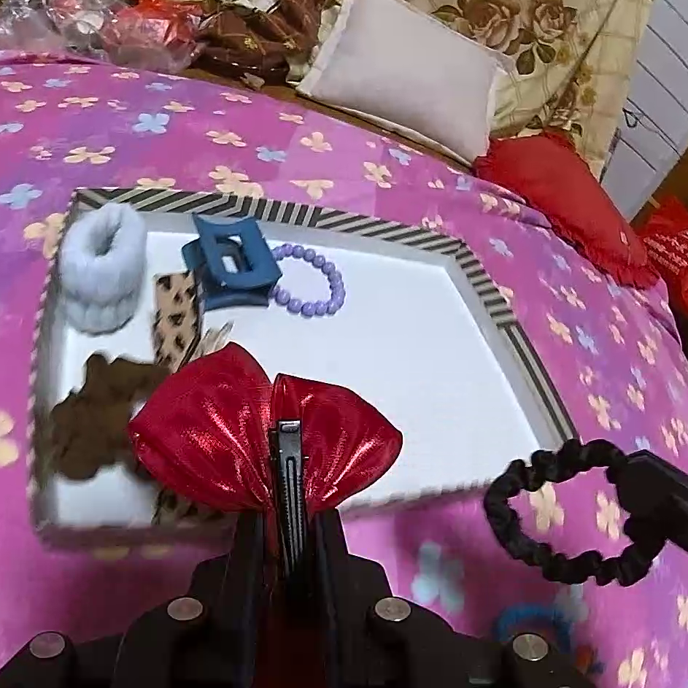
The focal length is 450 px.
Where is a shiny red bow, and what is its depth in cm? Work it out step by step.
Position in the image: (200, 433)
Opposite edges: (235, 510), (289, 376)
Size in the image = √((289 - 235)² + (510 - 376)²) = 144 px
Physical size ≈ 4.2 cm
Distance from the camera = focal length × physical size / size in the image = 450 × 4.2 / 144 = 13.1 cm
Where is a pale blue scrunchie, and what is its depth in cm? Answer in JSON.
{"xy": [102, 252], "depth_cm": 21.4}
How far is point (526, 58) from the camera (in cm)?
69.6
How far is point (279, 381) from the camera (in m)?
0.135
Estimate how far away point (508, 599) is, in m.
0.227
